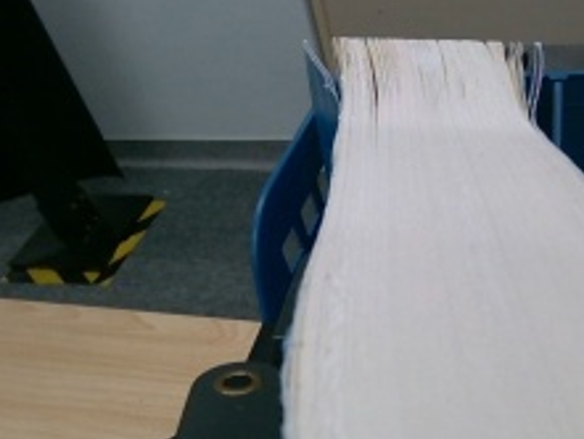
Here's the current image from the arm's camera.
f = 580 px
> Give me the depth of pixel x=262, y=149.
About 1717 mm
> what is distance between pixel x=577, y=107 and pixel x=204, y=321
About 398 mm
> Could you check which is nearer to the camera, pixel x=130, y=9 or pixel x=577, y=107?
Pixel x=577, y=107
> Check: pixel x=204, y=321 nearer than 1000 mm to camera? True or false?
True
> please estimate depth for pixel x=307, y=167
About 199 mm
